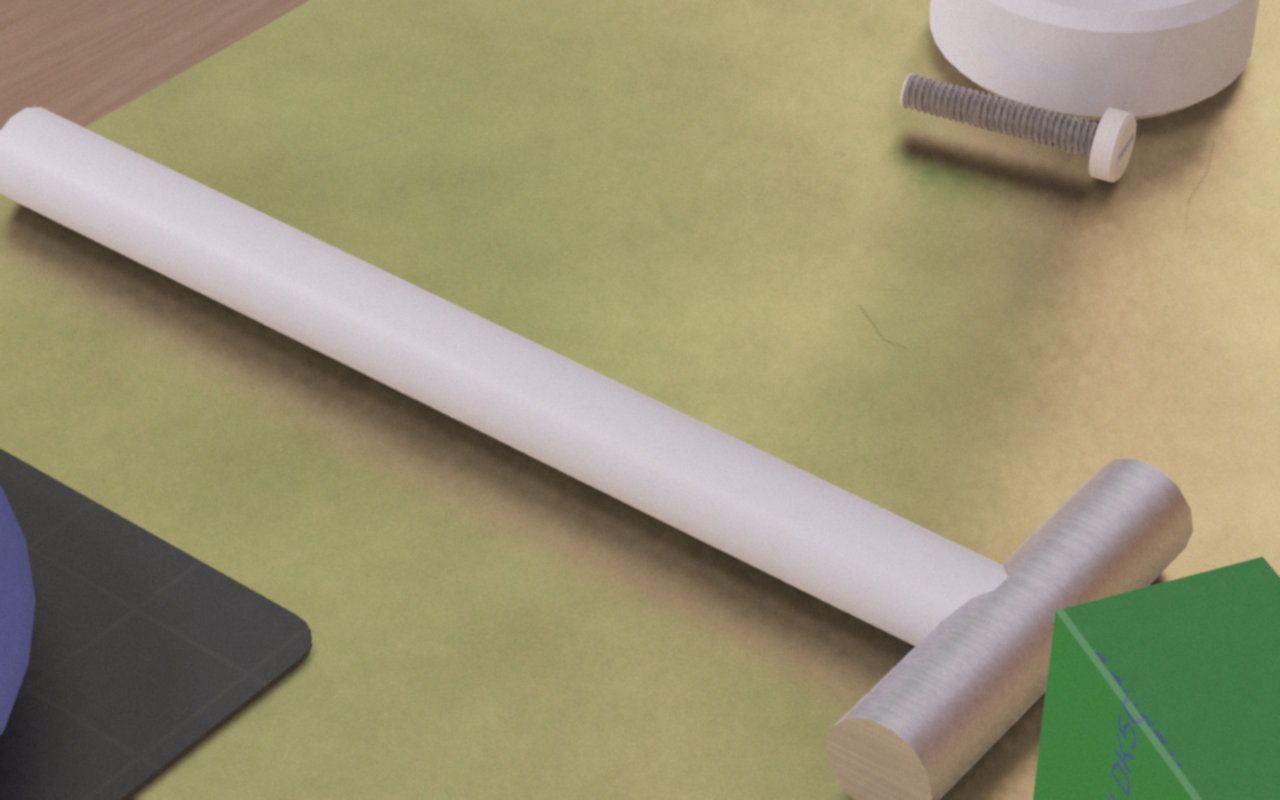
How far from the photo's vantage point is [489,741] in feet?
2.67

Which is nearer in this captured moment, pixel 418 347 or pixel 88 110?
pixel 418 347

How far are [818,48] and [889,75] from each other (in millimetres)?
23

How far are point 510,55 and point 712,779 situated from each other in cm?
29.0

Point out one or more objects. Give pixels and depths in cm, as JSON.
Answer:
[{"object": "hammer", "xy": [651, 458], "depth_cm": 85.7}]

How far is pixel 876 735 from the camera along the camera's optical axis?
2.573ft

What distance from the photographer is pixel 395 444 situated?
893 mm

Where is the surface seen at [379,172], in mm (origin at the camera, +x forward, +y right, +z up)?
(983, -69, 60)

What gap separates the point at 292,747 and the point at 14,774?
2.36 inches

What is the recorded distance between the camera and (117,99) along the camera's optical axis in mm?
2675

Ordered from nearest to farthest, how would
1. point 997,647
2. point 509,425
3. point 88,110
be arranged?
1. point 997,647
2. point 509,425
3. point 88,110

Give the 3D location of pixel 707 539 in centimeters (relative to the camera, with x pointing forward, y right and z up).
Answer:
(85.5, 1.6, -3.2)

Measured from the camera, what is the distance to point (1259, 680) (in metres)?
0.57

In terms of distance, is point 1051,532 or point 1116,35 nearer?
point 1051,532

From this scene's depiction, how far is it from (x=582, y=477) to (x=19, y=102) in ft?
6.11

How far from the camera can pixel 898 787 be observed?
78.8 centimetres

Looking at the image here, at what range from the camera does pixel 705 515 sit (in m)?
0.85

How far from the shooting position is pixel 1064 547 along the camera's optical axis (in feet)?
2.72
